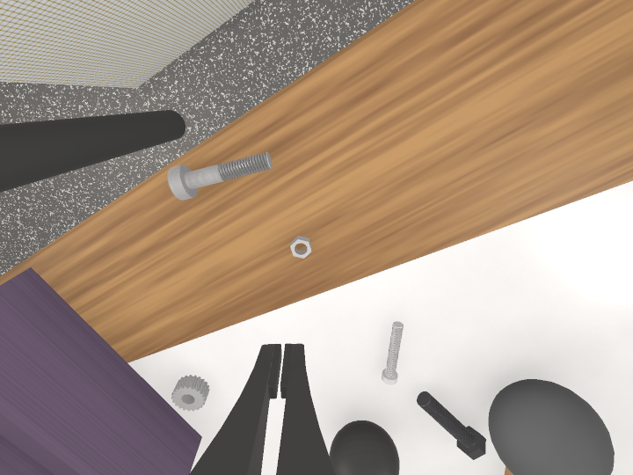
How far would I have to move to get from the ball at (364, 450) to the spot at pixel (50, 237) in a straight line? A rough figure will do. 142 cm.
how far is the spot at pixel (316, 139) from the bolt at (193, 179) in real life
A rough figure will do. 6 cm.
Estimate the camera's range to the bin at (77, 397). A rough figure will do. 17 cm.
The gear at (190, 392) vs the nut at (301, 252), which is nearer the lens? The nut.
Please report the distance between the lens and the ball at (364, 450). A rough figure will do. 19 cm.
Figure out whether the spot at pixel (50, 237) or the bolt at (193, 179) is nearer the camera. The bolt at (193, 179).
For this image, determine the depth of the spot at pixel (92, 371). A rough figure will do. 18 cm.
